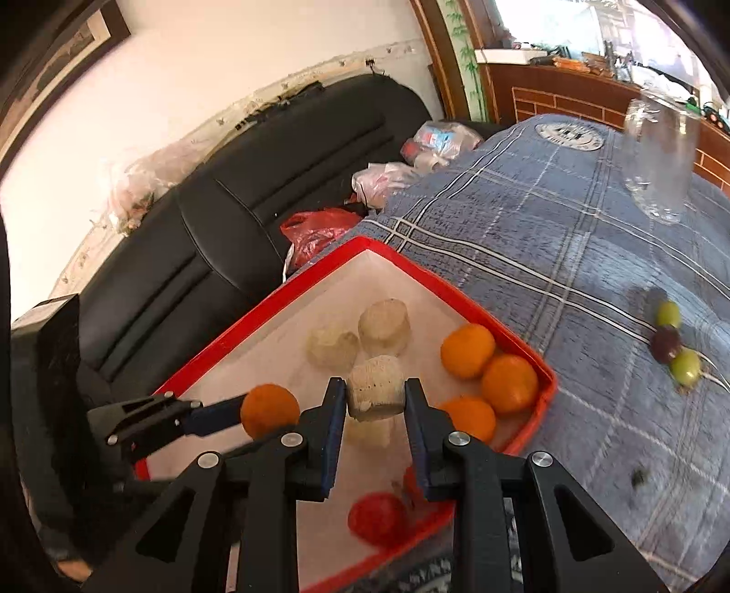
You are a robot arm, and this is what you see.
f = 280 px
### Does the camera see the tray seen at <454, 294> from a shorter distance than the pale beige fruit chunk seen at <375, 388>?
no

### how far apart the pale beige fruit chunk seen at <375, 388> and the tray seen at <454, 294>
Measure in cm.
roughly 10.2 cm

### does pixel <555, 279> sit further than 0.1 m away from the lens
yes

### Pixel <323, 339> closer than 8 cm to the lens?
no

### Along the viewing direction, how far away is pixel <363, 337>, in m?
roughly 0.186 m

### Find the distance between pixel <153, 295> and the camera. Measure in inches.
roughly 27.6 in

